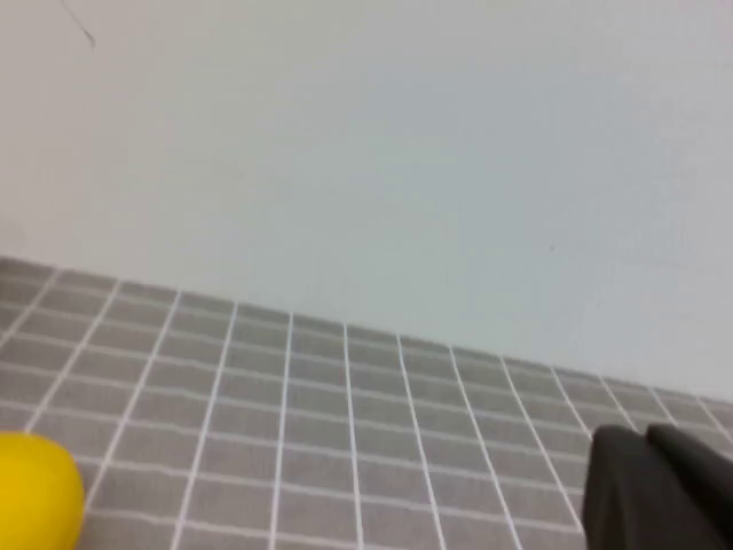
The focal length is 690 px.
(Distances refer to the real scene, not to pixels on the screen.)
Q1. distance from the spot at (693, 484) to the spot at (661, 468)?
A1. 0.2 inches

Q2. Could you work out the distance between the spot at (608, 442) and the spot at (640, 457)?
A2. 0.3 inches

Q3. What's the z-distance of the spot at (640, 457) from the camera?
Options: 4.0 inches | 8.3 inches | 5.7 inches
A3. 4.0 inches

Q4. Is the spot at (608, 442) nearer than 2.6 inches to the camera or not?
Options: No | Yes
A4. No

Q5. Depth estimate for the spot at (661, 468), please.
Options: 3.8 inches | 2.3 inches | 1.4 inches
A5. 3.8 inches

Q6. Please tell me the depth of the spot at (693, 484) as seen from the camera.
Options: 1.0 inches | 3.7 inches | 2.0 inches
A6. 3.7 inches

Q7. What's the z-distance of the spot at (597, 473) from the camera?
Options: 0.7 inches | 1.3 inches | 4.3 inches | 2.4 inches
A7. 4.3 inches

